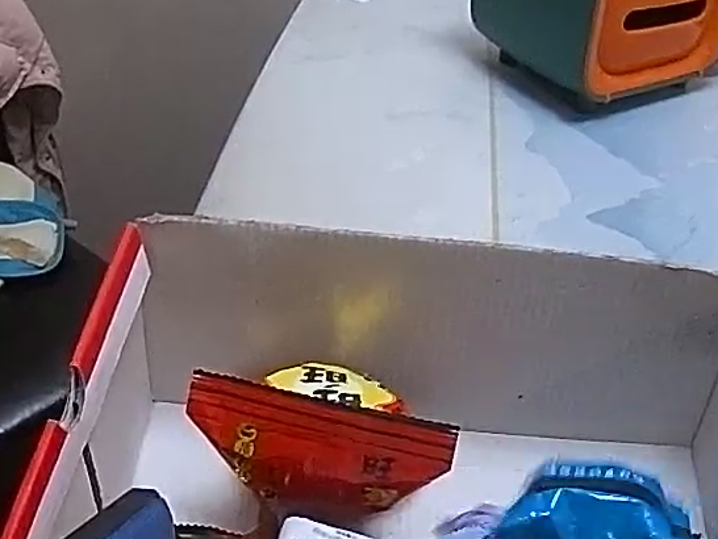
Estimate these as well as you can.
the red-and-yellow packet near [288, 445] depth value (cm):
37.9
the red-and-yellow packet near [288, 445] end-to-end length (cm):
9.8
